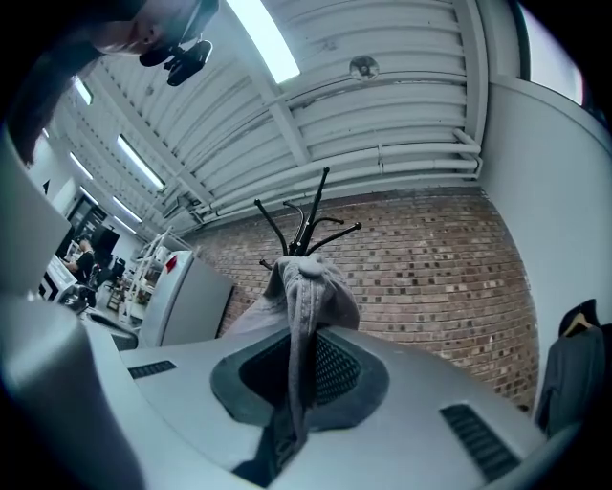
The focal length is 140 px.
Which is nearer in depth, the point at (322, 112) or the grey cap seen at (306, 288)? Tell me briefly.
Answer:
The grey cap seen at (306, 288) is the nearer one.
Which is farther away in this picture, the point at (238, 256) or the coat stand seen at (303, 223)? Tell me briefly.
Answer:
It's the point at (238, 256).
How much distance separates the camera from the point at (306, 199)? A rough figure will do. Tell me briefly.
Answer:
Estimated at 1.70 meters.
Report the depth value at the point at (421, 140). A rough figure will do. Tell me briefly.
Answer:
The point at (421, 140) sits about 1.12 meters away.
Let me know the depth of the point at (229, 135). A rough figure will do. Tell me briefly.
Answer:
I'd estimate 1.40 meters.
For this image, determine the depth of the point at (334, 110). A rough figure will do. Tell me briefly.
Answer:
The point at (334, 110) sits about 1.10 meters away.
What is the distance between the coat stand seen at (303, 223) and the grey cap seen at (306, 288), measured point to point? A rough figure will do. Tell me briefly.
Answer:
0.46 meters or so.
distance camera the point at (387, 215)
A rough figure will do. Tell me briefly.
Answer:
Its depth is about 1.22 meters.
